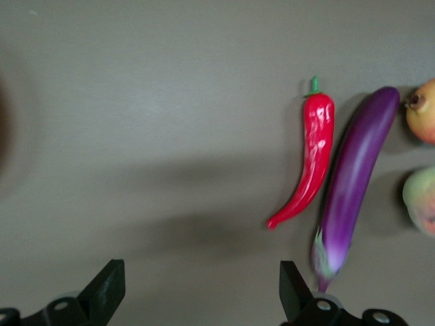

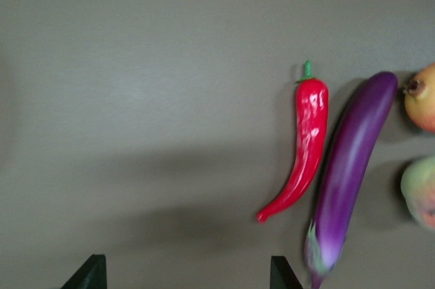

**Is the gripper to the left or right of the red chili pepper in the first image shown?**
left

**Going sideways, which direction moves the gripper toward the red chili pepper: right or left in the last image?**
right

